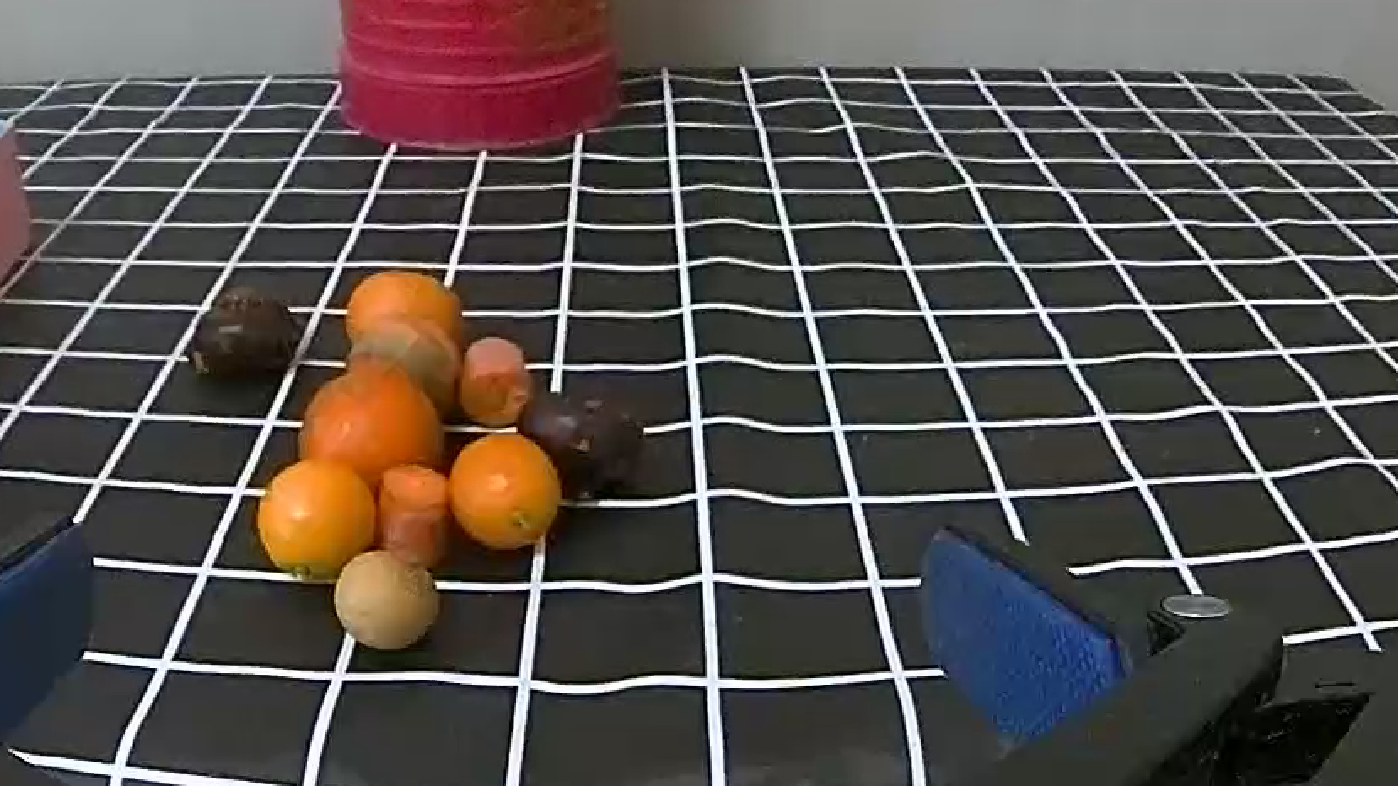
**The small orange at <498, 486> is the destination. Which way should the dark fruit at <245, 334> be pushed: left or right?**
Right

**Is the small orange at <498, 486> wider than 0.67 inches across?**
Yes

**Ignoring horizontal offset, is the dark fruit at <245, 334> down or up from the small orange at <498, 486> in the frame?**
Up

